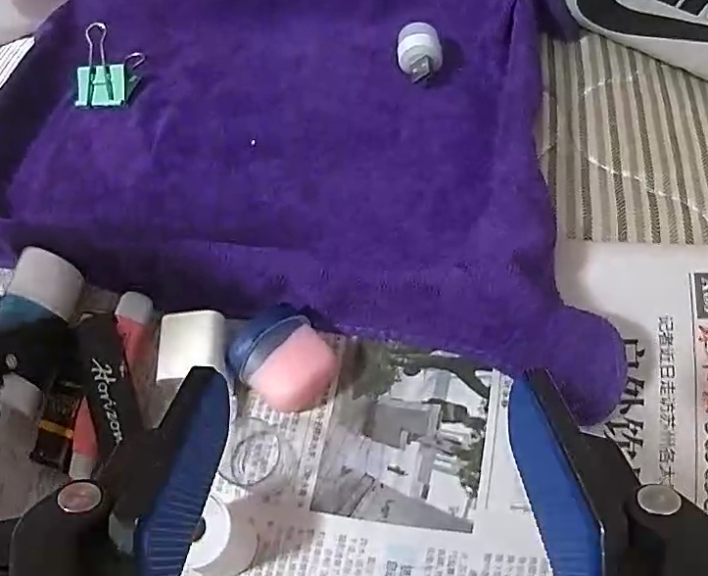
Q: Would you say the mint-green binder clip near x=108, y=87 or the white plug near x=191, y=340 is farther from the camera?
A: the mint-green binder clip
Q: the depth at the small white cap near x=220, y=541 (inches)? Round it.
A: about 7 in
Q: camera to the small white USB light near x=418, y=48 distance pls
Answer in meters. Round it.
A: about 0.30 m
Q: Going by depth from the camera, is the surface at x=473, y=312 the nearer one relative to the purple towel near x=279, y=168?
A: yes
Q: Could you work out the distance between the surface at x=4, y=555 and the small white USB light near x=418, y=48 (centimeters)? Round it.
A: about 29 cm
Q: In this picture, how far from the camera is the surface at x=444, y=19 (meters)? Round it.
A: about 0.32 m
